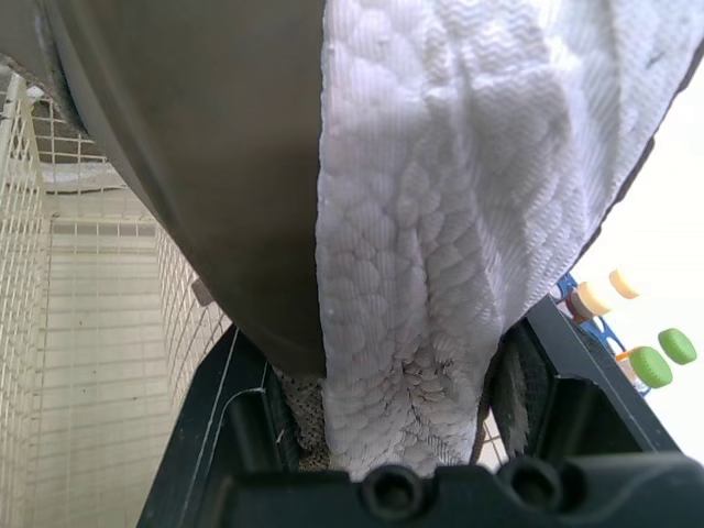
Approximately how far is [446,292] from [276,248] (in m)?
0.025

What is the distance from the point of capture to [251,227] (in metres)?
0.058

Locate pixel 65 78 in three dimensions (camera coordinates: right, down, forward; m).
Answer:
(-0.047, -0.030, 0.069)

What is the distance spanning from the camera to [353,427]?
0.077m

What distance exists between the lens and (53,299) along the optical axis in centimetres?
29.5

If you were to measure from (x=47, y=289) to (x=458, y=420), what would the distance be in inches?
12.47

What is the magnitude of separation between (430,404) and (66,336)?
295 millimetres

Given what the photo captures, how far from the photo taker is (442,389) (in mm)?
75

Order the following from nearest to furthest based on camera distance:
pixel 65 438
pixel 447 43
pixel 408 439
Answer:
pixel 447 43, pixel 408 439, pixel 65 438

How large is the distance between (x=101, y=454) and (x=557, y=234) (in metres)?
0.300

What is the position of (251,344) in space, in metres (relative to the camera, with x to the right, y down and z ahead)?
(-0.017, 0.014, 0.072)

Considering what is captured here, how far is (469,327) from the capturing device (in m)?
0.065

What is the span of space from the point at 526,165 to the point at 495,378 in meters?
0.043

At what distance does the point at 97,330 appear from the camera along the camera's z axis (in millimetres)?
298

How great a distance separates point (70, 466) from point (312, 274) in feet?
0.914

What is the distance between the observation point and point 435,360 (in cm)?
7.1

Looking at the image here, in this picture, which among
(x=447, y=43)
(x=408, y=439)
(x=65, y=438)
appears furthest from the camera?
(x=65, y=438)

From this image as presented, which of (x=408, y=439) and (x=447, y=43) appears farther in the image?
(x=408, y=439)

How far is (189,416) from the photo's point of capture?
0.204 ft

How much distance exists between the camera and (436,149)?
5.4 centimetres

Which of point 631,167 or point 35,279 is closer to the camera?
point 631,167

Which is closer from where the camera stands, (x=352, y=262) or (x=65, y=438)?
(x=352, y=262)

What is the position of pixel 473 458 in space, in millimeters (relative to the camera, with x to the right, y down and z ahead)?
(26, 43, 93)
